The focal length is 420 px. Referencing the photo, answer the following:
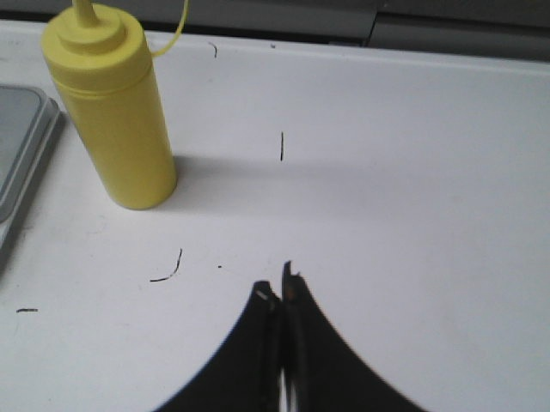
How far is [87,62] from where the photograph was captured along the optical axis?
24.5cm

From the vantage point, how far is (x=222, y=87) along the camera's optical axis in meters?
0.468

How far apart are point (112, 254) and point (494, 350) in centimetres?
31.5

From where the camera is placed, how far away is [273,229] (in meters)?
0.377

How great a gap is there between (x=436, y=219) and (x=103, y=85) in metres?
0.303

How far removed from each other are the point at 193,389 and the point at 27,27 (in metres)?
0.552

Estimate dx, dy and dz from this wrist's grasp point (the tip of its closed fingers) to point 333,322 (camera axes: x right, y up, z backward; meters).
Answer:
(0.045, -0.068, -0.219)

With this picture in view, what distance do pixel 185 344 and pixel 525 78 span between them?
0.490m

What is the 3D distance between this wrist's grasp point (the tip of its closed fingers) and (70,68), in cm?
20.2

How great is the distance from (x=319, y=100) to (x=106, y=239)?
26.3cm

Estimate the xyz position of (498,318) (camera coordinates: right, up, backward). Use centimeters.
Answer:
(18.4, -10.0, -34.7)

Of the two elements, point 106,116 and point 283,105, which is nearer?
point 106,116

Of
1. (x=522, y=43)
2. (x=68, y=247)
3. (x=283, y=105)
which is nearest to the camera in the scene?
(x=68, y=247)

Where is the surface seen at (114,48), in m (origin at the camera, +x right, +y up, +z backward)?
(-0.093, 0.087, -0.251)

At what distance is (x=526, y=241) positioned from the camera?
389mm

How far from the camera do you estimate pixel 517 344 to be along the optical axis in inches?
13.24

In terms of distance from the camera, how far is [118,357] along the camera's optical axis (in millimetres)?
311

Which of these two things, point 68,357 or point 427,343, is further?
point 427,343

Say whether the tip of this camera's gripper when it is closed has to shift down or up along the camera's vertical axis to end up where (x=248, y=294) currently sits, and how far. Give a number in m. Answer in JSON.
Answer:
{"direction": "down", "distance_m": 0.048}

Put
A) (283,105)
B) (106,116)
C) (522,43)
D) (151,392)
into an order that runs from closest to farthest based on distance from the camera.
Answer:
(106,116) → (151,392) → (283,105) → (522,43)

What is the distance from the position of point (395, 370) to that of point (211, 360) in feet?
0.931

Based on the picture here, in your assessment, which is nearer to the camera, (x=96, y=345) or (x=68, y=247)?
(x=96, y=345)

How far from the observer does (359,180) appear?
0.414 metres

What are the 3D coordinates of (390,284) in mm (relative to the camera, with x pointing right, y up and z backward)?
(99, -74, -357)

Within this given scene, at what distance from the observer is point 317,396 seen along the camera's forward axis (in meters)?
0.063

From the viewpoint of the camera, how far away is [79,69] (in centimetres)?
24.4

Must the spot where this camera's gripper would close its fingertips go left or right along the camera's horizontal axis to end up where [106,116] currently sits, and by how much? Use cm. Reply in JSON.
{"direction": "left", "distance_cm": 11.0}
